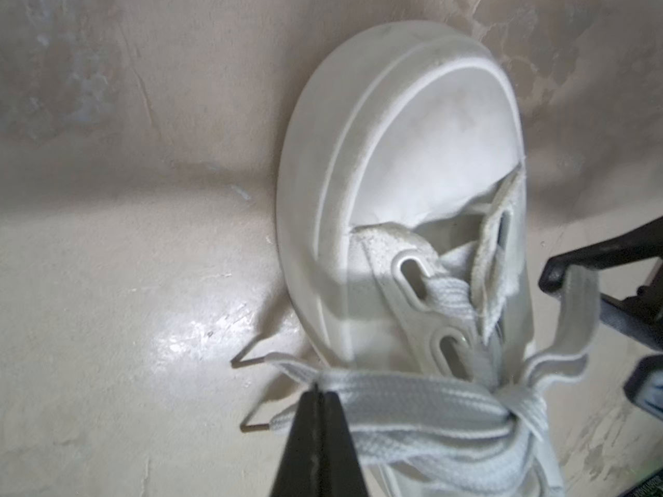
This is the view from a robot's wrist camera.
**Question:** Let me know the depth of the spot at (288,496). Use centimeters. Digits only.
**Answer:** 6.5

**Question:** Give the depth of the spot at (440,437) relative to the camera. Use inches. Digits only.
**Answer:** 4.1

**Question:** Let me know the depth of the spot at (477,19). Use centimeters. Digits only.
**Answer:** 15.2

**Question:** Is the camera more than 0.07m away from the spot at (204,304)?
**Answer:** yes

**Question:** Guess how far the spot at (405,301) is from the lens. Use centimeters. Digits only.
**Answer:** 12.1

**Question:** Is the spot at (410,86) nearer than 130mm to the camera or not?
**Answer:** yes

